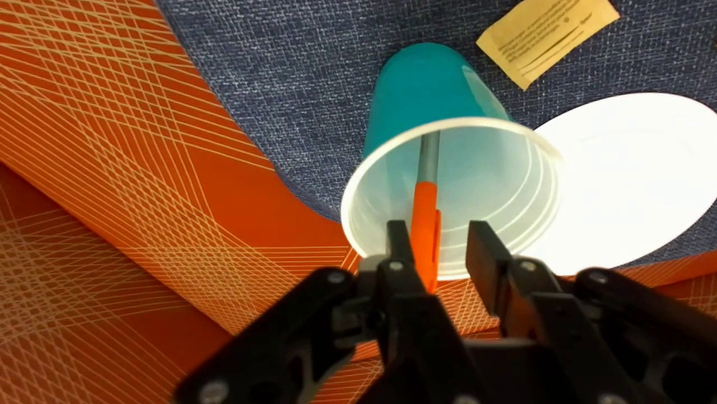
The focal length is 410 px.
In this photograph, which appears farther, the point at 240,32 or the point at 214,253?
the point at 214,253

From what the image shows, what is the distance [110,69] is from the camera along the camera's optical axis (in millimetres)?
523

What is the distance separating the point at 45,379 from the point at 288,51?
0.652 meters

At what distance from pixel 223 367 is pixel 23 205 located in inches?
28.62

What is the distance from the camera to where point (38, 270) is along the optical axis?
623 millimetres

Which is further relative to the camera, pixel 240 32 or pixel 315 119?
pixel 315 119

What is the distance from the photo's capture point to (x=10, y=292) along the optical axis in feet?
1.928

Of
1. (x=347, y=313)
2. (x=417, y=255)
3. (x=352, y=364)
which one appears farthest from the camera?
(x=352, y=364)

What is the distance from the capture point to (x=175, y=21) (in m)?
0.235

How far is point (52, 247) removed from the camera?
0.647 meters

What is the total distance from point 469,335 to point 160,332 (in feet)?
2.179

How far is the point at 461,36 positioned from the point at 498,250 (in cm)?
15.9

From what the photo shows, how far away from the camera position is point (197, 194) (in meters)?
0.659

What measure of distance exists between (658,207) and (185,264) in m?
0.731

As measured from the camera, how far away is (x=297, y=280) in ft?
2.656

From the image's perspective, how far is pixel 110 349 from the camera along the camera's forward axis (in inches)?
27.18

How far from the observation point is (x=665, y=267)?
0.824 meters

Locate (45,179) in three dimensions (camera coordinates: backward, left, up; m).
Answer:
(-0.636, 0.488, 0.036)

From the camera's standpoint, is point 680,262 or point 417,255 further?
point 680,262

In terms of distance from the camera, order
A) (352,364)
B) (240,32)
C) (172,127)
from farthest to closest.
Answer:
(352,364) → (172,127) → (240,32)

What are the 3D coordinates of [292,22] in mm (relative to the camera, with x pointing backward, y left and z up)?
(-239, 40, 104)

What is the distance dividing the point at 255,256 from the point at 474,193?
0.599 meters

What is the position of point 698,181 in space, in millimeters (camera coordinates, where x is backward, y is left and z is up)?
(-324, -265, 17)
